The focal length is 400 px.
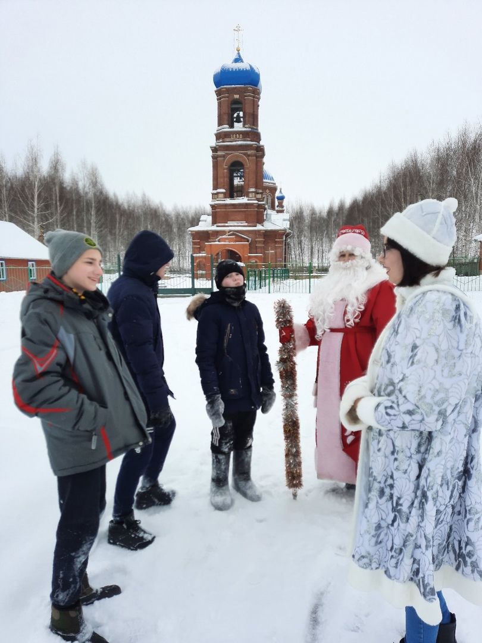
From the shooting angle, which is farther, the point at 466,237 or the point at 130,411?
the point at 466,237

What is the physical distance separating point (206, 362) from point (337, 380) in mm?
924

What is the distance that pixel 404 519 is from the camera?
1449 mm

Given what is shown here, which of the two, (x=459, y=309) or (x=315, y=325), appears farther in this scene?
(x=315, y=325)

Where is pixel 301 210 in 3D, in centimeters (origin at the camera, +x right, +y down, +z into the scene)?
(1014, -1844, 6581)

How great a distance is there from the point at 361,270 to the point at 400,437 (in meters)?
1.66

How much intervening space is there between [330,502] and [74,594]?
5.96 ft

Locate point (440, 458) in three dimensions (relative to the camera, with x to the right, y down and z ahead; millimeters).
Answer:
(682, 468, 1357)

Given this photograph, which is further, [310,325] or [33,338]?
[310,325]

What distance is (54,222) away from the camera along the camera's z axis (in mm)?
35938

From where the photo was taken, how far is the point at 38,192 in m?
34.5

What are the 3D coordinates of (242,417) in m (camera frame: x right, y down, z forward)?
(0.01, 0.71, 2.95)

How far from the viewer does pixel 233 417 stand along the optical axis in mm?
2922

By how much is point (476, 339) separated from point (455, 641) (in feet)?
4.38

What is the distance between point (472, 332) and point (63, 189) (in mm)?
42582

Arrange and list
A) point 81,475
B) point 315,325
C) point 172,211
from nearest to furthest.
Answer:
point 81,475
point 315,325
point 172,211

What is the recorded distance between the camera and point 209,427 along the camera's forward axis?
432 centimetres

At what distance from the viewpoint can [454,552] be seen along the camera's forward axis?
1515 millimetres

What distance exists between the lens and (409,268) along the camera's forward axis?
57.3 inches

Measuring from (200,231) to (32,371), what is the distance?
30467mm

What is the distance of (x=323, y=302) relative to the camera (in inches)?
113

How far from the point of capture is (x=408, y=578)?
56.7 inches

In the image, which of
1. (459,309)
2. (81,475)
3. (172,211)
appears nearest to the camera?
(459,309)
